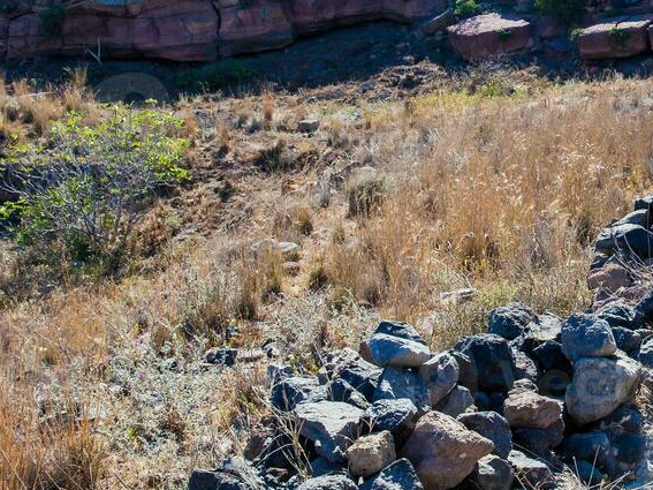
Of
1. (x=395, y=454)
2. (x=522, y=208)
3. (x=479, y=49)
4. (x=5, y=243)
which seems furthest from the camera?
(x=479, y=49)

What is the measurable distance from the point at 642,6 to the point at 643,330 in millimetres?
13705

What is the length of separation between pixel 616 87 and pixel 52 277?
26.7ft

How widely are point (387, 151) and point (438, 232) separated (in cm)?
495

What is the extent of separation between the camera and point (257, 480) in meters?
2.66

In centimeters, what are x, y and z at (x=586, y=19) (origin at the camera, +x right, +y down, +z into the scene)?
(510, -445, 1579)

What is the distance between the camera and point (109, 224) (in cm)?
1020

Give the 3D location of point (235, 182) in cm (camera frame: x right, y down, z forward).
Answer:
(-115, -86, 1178)

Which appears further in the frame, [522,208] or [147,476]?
[522,208]

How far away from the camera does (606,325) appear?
3.30 m

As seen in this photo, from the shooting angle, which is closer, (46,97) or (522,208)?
(522,208)

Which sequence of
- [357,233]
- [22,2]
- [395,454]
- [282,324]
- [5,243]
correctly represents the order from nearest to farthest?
[395,454] < [282,324] < [357,233] < [5,243] < [22,2]

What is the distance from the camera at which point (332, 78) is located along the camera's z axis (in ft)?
55.7

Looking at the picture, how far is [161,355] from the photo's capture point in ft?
16.0

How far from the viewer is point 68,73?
62.1 feet

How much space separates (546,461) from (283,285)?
3.31 metres

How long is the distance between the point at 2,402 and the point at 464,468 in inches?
72.5

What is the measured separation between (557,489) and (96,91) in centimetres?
1660

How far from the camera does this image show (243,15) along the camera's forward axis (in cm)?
1857

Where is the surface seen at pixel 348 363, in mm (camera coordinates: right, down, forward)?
(101, 447, 3359)

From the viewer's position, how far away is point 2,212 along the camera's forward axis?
11087 millimetres

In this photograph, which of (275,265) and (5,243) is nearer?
(275,265)

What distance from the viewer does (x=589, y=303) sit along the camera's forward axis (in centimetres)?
411
